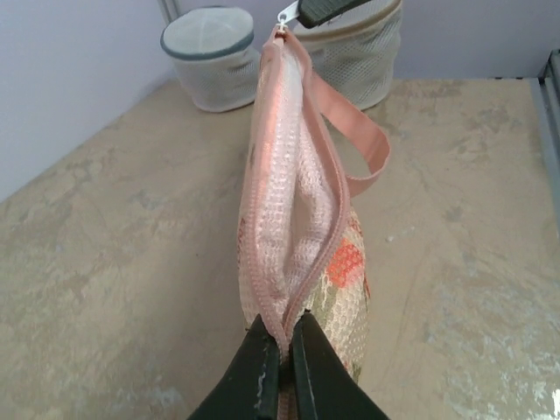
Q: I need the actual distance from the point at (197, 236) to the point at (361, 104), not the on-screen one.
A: Just about 32.2 centimetres.
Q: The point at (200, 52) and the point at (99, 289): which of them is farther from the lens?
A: The point at (200, 52).
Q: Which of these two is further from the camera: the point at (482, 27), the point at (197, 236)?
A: The point at (482, 27), I'd say.
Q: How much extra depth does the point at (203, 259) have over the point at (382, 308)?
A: Just about 7.5 centimetres.
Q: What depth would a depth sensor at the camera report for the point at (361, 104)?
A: The point at (361, 104) sits about 52.3 centimetres away.
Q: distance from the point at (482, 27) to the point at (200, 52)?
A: I get 46.3 centimetres.
